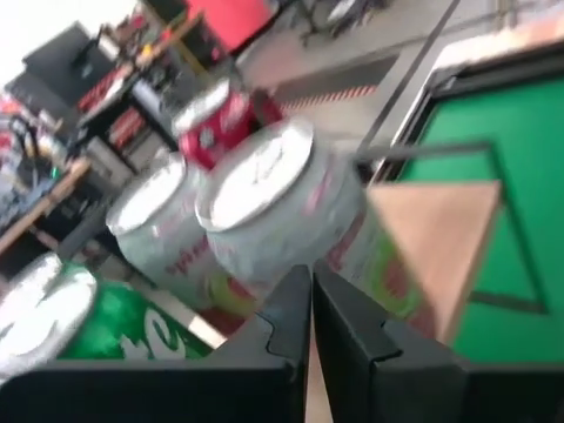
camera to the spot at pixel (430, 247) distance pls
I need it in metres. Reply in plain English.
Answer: Looks like 0.229 metres.
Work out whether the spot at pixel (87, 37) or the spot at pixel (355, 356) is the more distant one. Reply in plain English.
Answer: The spot at pixel (87, 37) is further.
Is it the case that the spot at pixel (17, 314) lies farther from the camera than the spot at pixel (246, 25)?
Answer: no
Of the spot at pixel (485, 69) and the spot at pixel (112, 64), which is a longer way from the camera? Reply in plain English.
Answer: My answer is the spot at pixel (112, 64).
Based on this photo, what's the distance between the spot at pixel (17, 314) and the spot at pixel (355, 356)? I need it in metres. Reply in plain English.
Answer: ~0.189 metres
